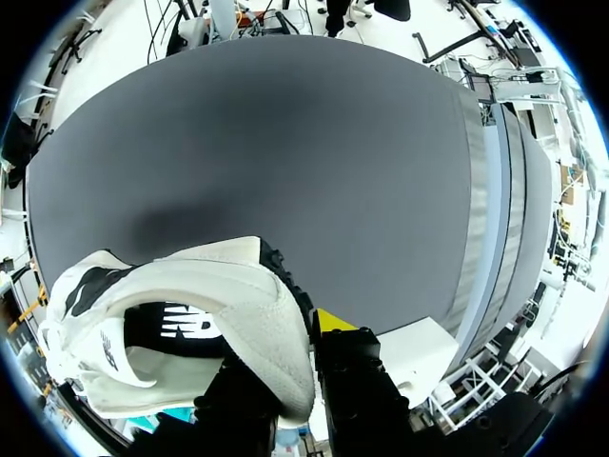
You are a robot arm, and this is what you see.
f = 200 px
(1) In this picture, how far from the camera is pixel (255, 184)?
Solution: 31.2cm.
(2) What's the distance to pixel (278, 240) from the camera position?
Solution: 33.9cm.
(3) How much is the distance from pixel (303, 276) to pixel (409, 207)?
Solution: 25.4cm.
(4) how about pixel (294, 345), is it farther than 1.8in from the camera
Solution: Yep.
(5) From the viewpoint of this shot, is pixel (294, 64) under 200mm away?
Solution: Nope.
